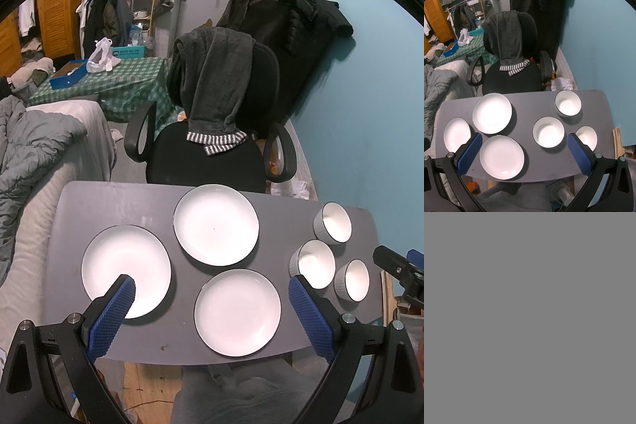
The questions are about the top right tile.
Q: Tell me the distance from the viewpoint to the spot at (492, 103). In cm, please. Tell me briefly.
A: The distance from the camera to the spot at (492, 103) is 41.2 cm.
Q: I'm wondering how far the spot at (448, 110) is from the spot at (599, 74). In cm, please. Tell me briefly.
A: distance from the spot at (599, 74) to the spot at (448, 110) is roughly 88.4 cm
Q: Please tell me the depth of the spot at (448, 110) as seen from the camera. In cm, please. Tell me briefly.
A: The distance from the camera to the spot at (448, 110) is 41.1 cm.
